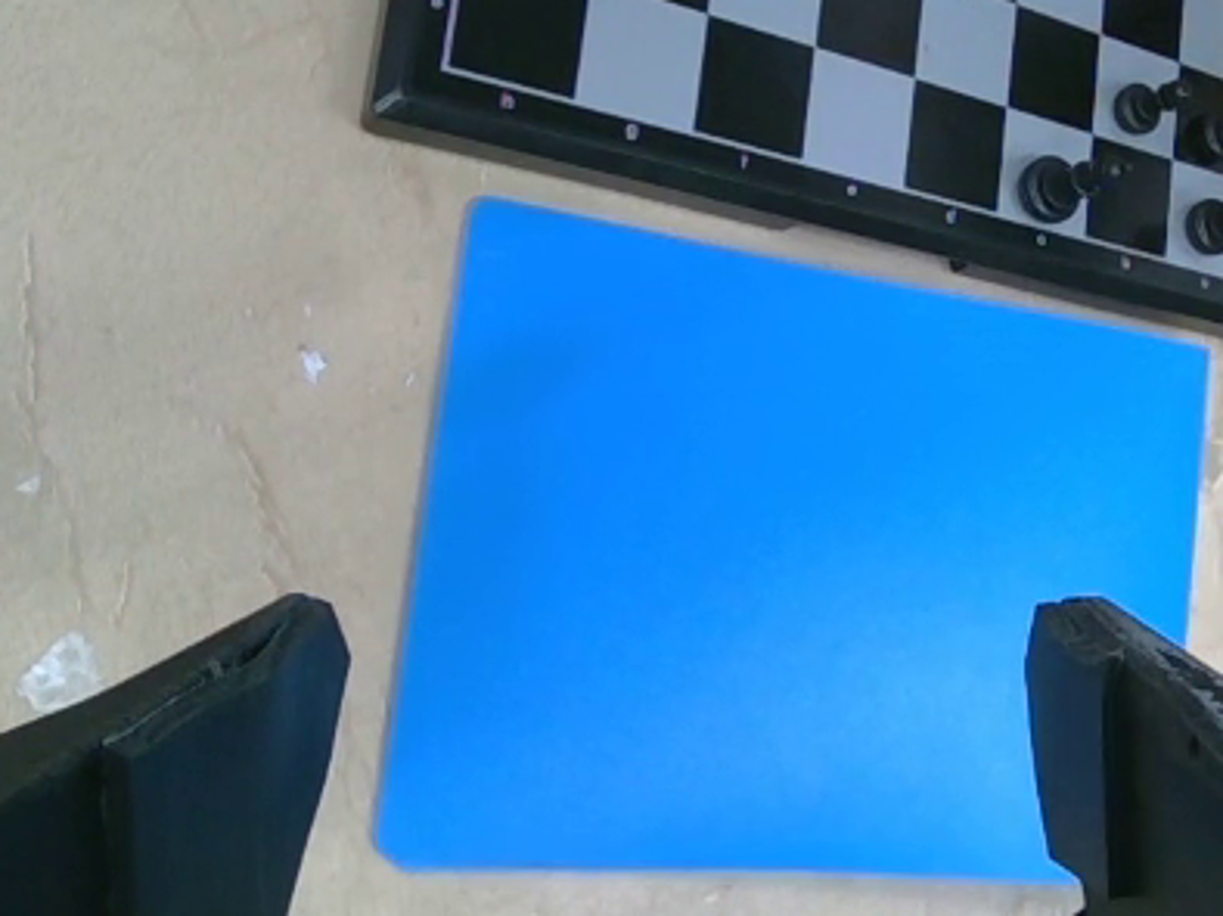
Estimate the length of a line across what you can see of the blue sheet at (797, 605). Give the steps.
Physical span ~ 15.7 cm
Edges: (757, 868), (849, 278)
Span in the image = sqrt((849 - 757)**2 + (868 - 278)**2) = 597 px
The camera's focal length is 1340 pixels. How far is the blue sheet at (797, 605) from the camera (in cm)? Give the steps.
Distance = focal length * physical span / span in the image = 1340 * 15.7 / 597 = 35.2 cm
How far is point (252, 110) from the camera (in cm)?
30.7
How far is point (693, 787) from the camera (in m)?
0.338
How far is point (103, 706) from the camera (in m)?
0.106
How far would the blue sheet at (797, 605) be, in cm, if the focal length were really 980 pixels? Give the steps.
Distance = focal length * physical span / span in the image = 980 * 15.7 / 597 = 25.8 cm
